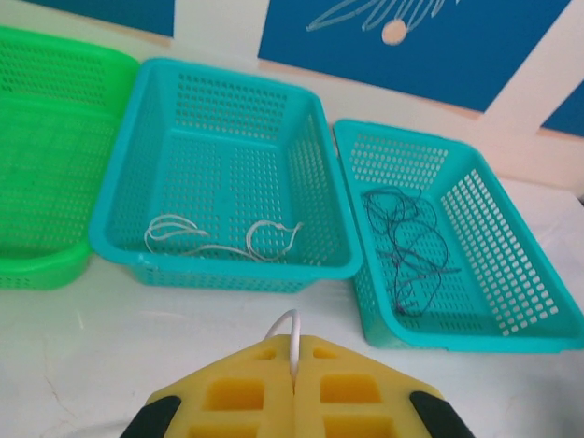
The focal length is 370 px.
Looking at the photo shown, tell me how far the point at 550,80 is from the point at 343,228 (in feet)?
1.611

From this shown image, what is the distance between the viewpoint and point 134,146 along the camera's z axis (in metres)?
0.410

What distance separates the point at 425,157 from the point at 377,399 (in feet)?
1.932

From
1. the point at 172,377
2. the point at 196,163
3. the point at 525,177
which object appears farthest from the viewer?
the point at 525,177

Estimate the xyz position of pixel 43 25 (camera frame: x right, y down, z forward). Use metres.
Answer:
(-0.344, -0.268, 0.501)

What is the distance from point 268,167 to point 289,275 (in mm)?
277

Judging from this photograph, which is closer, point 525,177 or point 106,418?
point 106,418

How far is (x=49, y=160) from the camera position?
1.564 feet

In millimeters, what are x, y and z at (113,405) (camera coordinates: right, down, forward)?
(-161, 168, 327)

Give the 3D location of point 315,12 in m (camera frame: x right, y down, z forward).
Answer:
(0.033, -0.289, 0.510)

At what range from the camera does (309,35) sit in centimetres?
53.4

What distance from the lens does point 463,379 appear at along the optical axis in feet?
1.448

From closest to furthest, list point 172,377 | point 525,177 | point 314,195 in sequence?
point 172,377 < point 314,195 < point 525,177

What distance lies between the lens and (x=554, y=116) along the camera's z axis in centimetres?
66.4

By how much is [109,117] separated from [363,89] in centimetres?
40.3

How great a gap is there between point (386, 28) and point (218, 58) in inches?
9.93

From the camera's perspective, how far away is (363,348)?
0.431 metres

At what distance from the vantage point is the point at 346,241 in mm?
398

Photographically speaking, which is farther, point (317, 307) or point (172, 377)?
point (317, 307)

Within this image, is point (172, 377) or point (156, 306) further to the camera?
point (156, 306)

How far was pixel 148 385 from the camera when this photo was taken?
0.345 meters

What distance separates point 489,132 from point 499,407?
477 mm

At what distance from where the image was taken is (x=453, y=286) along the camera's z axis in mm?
528
